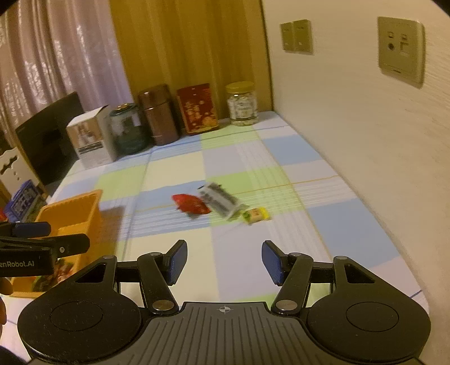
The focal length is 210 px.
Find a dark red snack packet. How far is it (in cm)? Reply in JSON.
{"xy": [186, 203], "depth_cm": 37.8}
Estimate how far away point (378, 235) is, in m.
0.28
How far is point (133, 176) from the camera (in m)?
0.56
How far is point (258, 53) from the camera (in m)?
0.61
